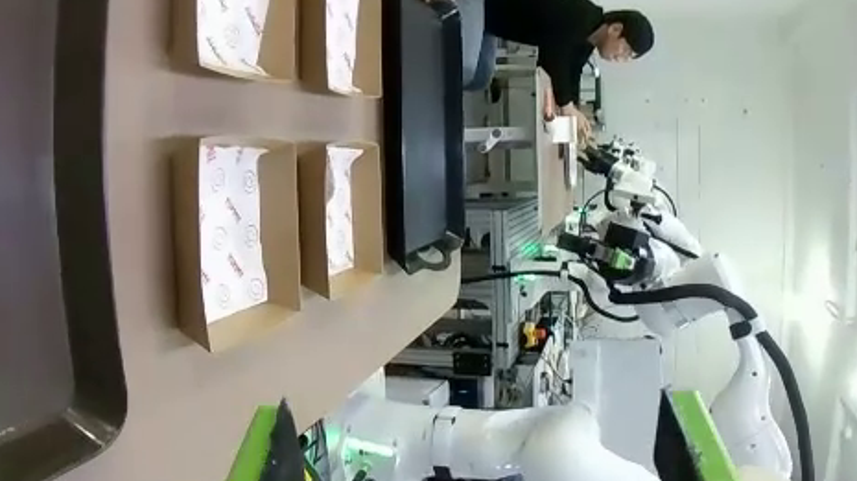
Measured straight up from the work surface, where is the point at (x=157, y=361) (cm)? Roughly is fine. 0 cm
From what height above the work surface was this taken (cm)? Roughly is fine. 30 cm
